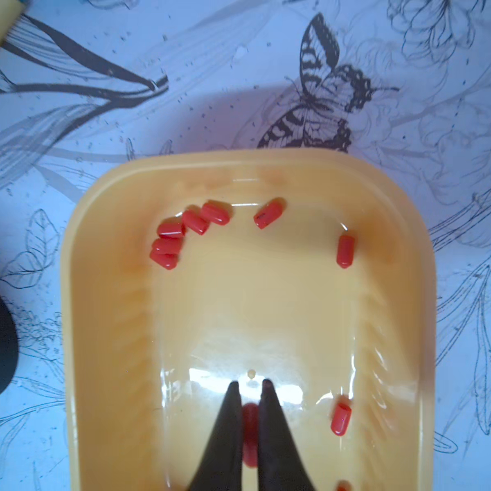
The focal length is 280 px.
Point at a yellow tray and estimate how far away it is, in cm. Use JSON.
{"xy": [246, 305], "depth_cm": 18.5}
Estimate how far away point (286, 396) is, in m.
0.18
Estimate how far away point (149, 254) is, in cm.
18.6
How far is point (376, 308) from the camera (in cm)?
15.7
